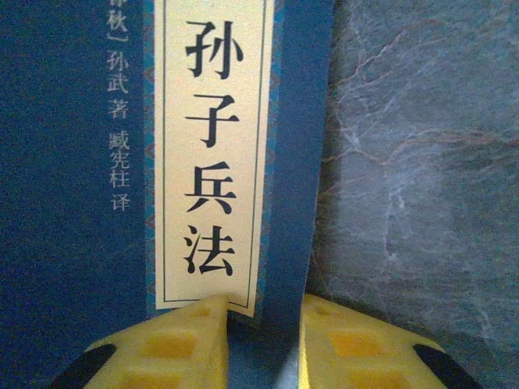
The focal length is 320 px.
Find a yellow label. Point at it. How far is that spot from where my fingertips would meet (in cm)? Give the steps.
Where the fingertips would meet: pixel (264, 311), depth ≈ 9.3 cm
Yellow label: pixel (212, 155), depth ≈ 8.3 cm
Ahead = object depth − fingertip depth = 8.3 − 9.3 = -1.0 cm
Right of the fingertips ≈ -1.3 cm
Down from the fingertips ≈ -4.5 cm
Total distance = √(ahead² + right² + down²) = √((-1.0)² + (-1.3)² + (-4.5)²) = 4.8 cm
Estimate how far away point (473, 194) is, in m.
0.07
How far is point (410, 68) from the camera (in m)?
0.07
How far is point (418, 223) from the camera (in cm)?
7.4
